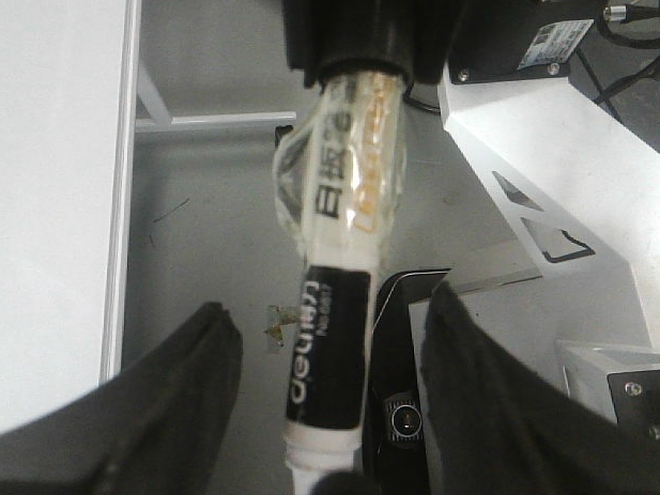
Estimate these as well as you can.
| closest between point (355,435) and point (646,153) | point (355,435) |
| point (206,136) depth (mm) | 1277 |
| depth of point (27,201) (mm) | 383 |
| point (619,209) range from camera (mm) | 445 |
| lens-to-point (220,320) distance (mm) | 116 |
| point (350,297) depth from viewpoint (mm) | 99 |
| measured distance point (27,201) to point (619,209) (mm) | 468 |
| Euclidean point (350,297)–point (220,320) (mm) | 33 |
